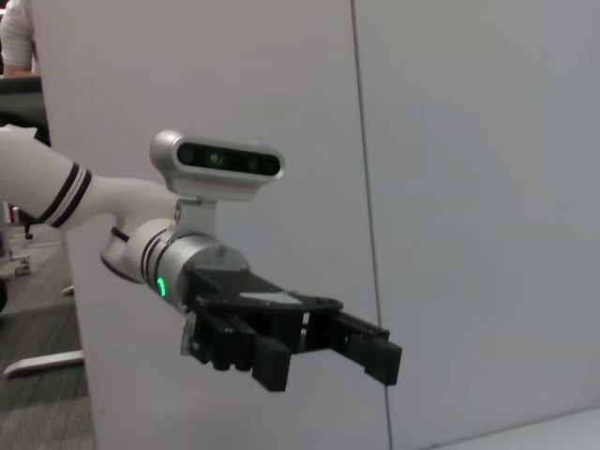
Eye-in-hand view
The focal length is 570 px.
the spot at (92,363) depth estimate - 64.0 cm
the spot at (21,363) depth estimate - 189.1 cm
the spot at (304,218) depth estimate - 69.0 cm
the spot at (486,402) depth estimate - 80.4 cm
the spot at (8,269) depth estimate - 286.9 cm
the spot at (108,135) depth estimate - 61.2 cm
